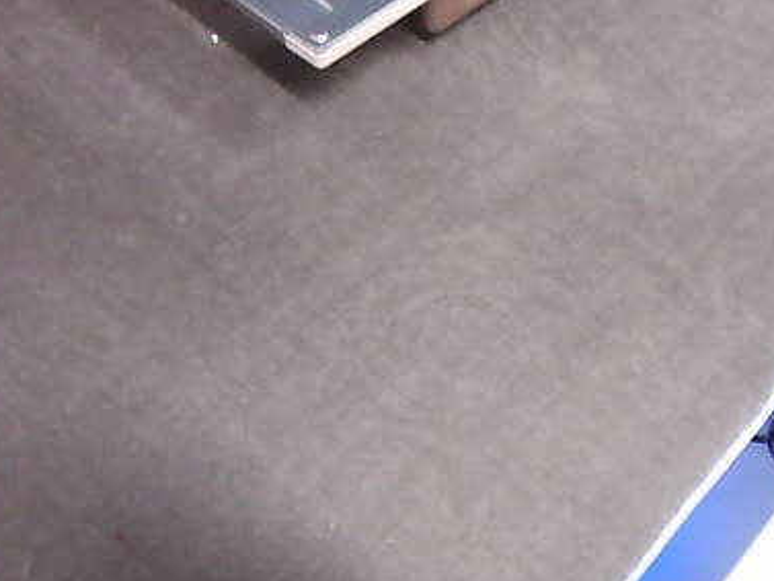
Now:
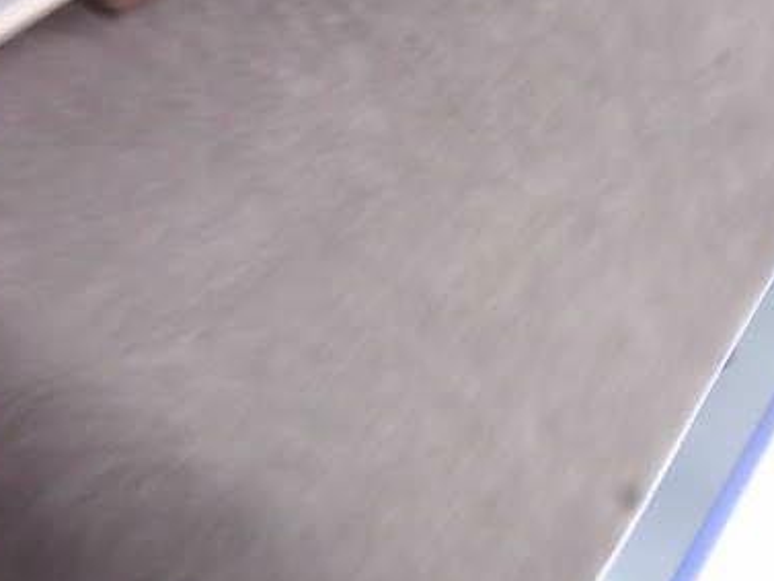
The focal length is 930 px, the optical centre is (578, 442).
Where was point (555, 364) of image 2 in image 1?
[738, 247]
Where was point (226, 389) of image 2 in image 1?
[501, 254]
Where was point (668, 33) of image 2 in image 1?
out of view
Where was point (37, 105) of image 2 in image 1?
[387, 93]
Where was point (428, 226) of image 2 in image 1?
[640, 158]
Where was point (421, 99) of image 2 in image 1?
[636, 79]
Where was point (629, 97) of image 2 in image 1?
out of view
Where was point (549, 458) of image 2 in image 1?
[733, 309]
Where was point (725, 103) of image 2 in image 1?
out of view
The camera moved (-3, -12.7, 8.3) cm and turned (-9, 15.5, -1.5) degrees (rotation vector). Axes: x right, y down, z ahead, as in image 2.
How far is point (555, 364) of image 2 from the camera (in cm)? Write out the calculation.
In image 1: (738, 247)
Lens distortion: small
Corrected for the turn = (738, 247) rotated by (9, -15.5, 1.5) degrees = (493, 91)
Disparity in y = 91 - 364 = -273 px
Pixels from centre = 91 - 442 = -351 px
Depth = (focal length × move down - pixels from centre × move ahead) / disparity = (930 × (-12.7) - (-351) × 8.3) / (-273) = (-11811 - (-2913.3)) / (-273) = -8897.7 / (-273) = 32.6 cm
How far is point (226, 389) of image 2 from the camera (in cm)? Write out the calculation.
In image 1: (501, 254)
Lens distortion: small
Corrected for the turn = (501, 254) rotated by (9, -15.5, 1.5) degrees = (232, 72)
Disparity in y = 72 - 389 = -317 px
Pixels from centre = 72 - 442 = -370 px
Depth = (focal length × move down - pixels from centre × move ahead) / disparity = (930 × (-12.7) - (-370) × 8.3) / (-317) = (-11811 - (-3071)) / (-317) = -8740 / (-317) = 27.6 cm
